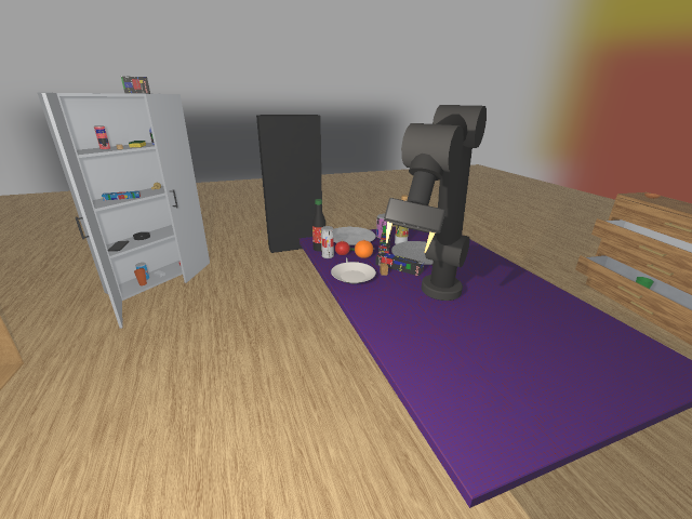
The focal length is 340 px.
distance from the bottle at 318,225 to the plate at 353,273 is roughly twenty-nine centimetres
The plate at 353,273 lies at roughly one hundred thirty-seven centimetres from the camera.
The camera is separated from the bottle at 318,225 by one hundred fifty-one centimetres.
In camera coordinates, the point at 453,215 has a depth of one hundred seven centimetres.
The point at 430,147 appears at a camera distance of eighty centimetres.
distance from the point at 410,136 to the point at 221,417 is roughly one hundred thirty-five centimetres
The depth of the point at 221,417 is one hundred forty-six centimetres.
